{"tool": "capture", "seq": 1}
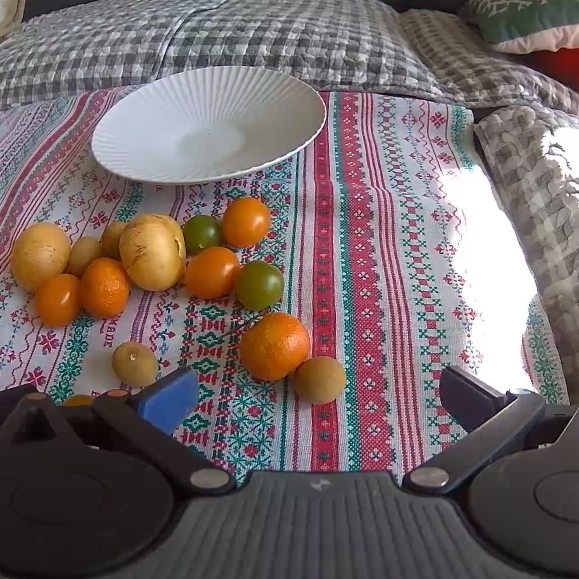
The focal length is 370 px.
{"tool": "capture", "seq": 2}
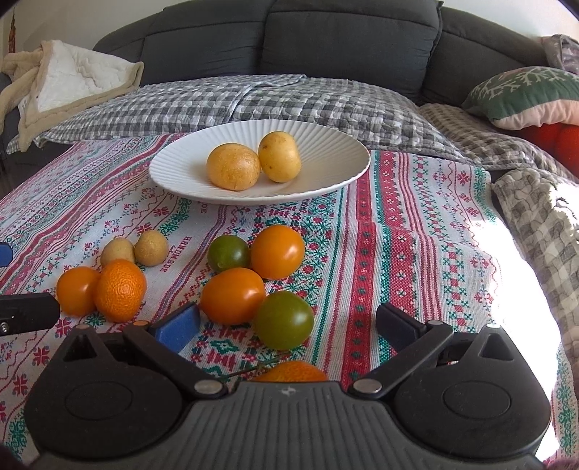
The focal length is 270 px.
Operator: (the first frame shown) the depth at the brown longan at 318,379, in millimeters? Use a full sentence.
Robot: The distance between the lens and the brown longan at 318,379 is 185 mm.
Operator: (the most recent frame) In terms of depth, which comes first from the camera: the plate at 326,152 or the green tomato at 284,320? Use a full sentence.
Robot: Of the plate at 326,152 and the green tomato at 284,320, the shallower in depth is the green tomato.
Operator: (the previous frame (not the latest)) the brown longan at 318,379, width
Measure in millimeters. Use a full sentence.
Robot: The real-world width of the brown longan at 318,379 is close to 27 mm.
